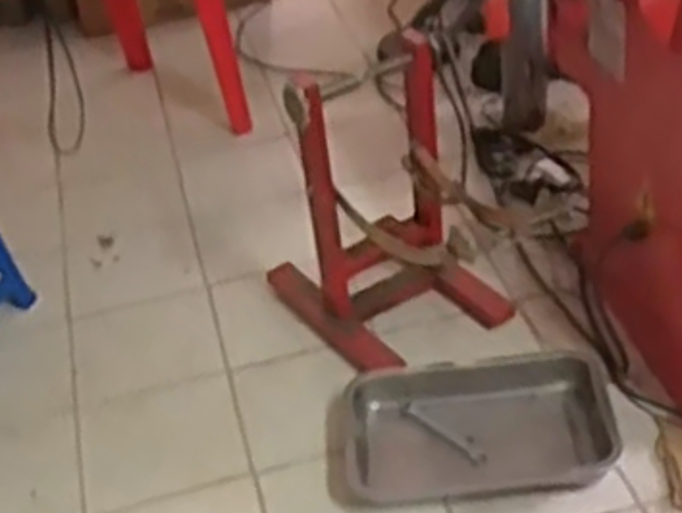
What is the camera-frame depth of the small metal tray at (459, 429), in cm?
141.8
